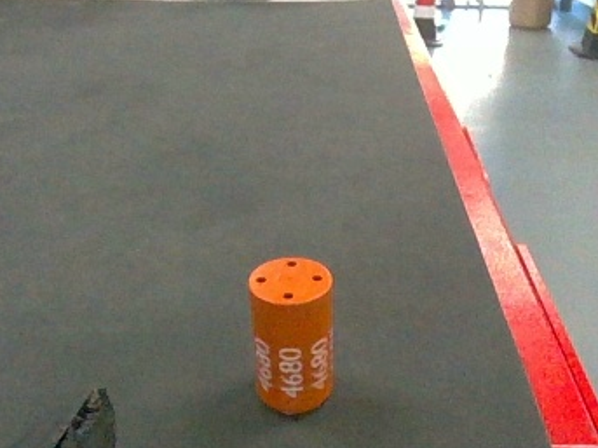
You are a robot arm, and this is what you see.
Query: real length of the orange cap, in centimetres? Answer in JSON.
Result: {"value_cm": 9}
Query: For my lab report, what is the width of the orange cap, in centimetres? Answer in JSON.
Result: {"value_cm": 4}
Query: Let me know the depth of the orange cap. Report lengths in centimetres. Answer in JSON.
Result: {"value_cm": 36}
